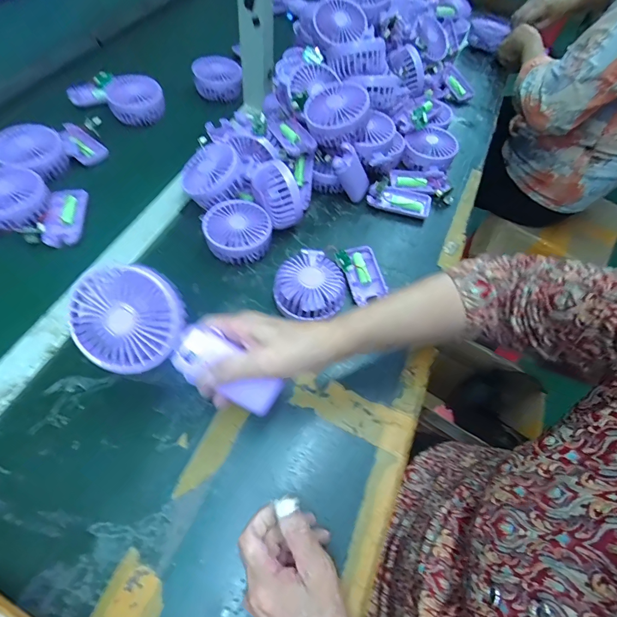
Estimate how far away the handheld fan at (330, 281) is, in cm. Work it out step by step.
Edge pixels: (273, 299), (376, 260)
Actual span ≈ 13.9 cm
Apparent span = √((376 - 273)² + (299 - 260)²) = 110 px
Focal length ≈ 360 px
Depth = focal length × actual span / apparent span = 360 × 13.9 / 110 = 45.5 cm
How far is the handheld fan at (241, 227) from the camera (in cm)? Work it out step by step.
Edge pixels: (201, 229), (272, 229)
Actual span ≈ 9.5 cm
Apparent span = 272 - 201 = 71 px
Depth = focal length × actual span / apparent span = 360 × 9.5 / 71 = 48.2 cm
